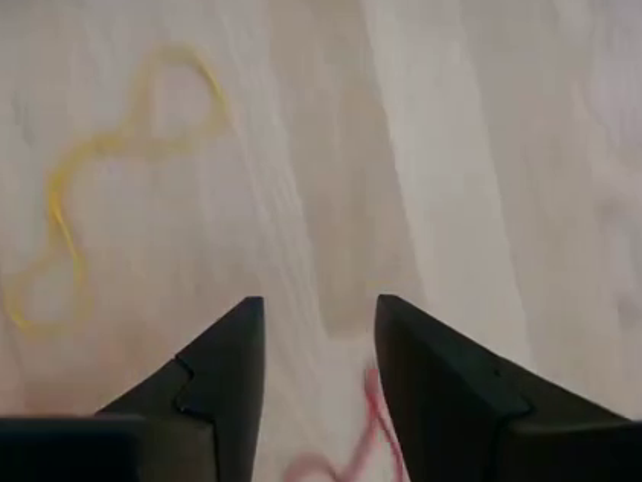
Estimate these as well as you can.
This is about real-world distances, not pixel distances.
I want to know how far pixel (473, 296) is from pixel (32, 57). 234 millimeters
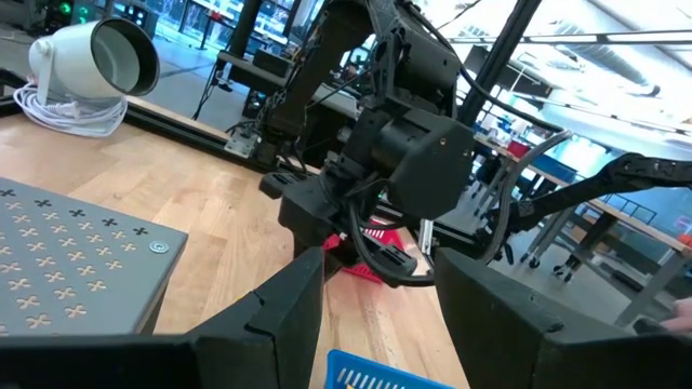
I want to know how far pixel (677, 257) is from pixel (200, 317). 3783 millimeters
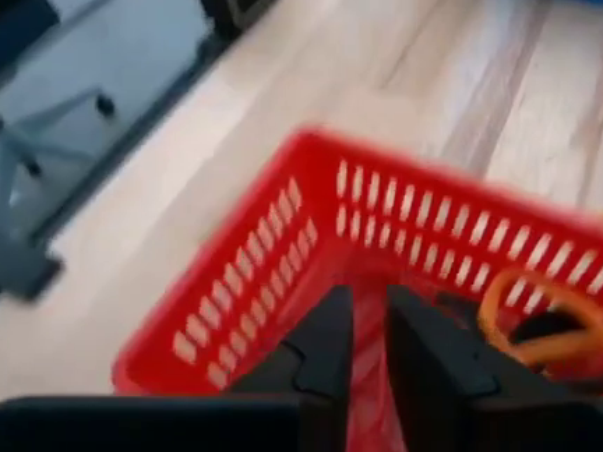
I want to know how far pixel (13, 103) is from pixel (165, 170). 1735 millimeters
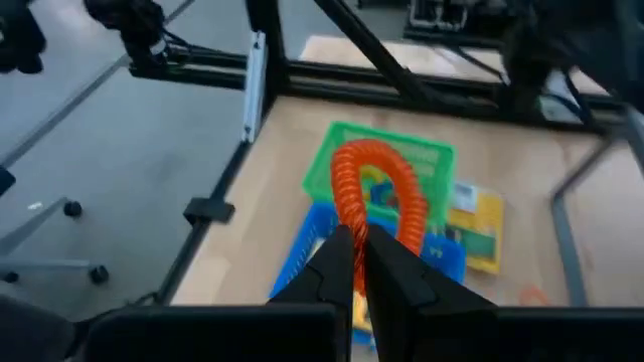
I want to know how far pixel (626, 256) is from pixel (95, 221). 1637 millimeters
